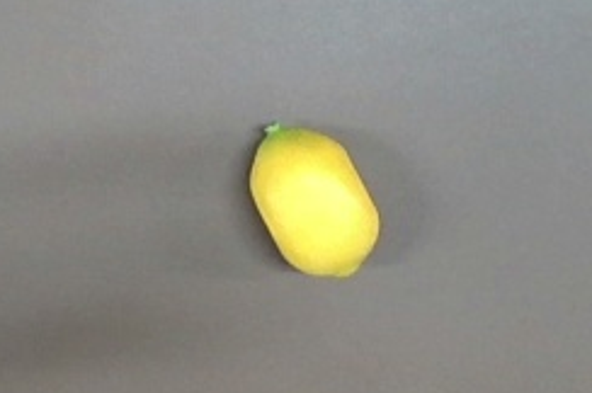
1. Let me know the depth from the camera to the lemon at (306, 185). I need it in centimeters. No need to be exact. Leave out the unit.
49
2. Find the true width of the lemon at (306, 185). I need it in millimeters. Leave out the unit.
55
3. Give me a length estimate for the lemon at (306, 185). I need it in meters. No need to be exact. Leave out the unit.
0.09
